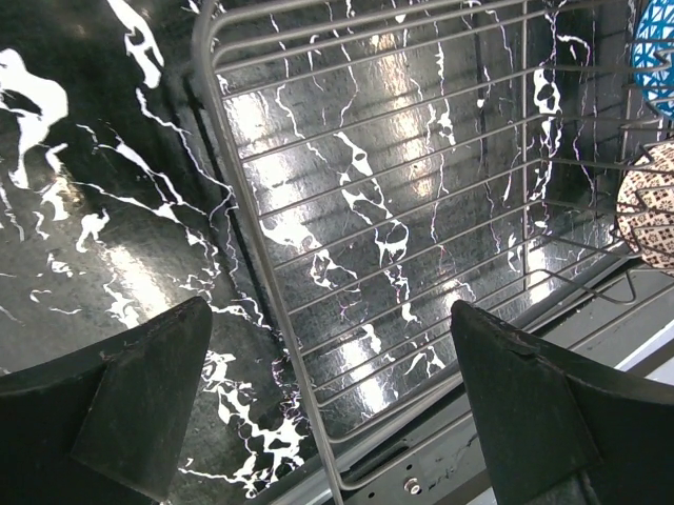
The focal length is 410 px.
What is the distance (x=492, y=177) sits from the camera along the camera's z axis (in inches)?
11.32

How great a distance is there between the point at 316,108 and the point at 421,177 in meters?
0.088

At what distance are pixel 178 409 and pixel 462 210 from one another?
0.242m

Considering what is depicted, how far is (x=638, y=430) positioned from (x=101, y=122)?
22.0 centimetres

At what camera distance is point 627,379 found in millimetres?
82

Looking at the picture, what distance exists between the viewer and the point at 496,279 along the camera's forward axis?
1.121 feet

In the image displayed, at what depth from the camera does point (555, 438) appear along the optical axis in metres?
0.083

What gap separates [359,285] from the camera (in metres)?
0.283

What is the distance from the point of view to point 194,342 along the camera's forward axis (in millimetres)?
130

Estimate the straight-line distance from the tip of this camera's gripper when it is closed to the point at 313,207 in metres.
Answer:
0.112

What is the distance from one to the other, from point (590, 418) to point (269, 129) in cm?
19.8

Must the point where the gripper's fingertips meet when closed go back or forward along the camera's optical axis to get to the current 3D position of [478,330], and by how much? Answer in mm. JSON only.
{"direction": "back", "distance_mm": 23}

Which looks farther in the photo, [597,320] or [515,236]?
[597,320]

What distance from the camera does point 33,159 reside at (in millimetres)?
182

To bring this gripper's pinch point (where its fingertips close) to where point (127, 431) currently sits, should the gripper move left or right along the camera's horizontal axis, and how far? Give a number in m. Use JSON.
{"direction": "left", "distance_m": 0.044}

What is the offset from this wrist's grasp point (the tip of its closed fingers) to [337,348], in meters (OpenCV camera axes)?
(0.001, 0.047, 0.144)

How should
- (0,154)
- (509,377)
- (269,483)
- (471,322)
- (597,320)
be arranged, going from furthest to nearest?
(597,320) → (269,483) → (0,154) → (471,322) → (509,377)

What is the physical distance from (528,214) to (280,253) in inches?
8.25

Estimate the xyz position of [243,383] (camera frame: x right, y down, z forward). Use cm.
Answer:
(-6.2, 8.3, 26.8)

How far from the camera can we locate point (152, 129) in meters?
0.199

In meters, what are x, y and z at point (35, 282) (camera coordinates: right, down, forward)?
(-0.148, 0.013, 0.198)

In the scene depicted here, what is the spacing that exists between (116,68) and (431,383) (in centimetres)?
31.3

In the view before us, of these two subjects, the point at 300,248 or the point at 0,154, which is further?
the point at 300,248

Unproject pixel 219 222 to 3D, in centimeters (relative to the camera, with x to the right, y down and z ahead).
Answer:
(-6.6, -1.9, 22.8)

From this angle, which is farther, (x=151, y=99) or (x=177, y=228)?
(x=177, y=228)

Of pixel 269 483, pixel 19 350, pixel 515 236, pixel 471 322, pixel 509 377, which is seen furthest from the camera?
pixel 515 236

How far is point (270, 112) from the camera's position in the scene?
8.67 inches
